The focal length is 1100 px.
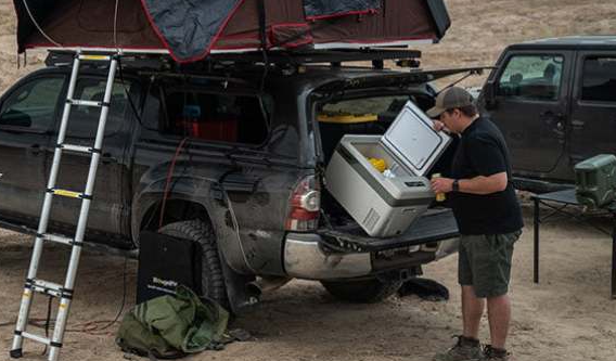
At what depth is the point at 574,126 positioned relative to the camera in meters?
11.1

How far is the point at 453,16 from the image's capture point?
25.4 meters

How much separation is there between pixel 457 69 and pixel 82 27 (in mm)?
2657

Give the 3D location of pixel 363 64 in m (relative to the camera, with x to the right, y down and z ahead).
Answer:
(1.00, -2.07, 19.66)

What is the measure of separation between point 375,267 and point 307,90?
118 cm

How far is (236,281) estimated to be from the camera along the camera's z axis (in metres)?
7.14

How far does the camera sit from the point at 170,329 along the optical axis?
22.7 feet

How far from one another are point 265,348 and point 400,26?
2.63m

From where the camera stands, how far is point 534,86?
1153 centimetres

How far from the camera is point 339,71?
291 inches

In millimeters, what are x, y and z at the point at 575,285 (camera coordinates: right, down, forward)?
(2211, 870, 9112)

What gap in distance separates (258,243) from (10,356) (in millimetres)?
1738

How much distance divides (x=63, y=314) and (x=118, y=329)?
2.48 ft

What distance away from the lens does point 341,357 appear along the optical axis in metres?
7.02

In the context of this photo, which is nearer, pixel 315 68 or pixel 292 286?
pixel 315 68

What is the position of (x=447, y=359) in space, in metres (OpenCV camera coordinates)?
(0.87, 1.11, 6.86)

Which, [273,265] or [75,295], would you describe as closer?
[273,265]

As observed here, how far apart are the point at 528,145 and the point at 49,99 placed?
5.23m

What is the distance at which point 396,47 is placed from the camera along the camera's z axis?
8297 mm

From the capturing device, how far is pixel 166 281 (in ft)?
23.9
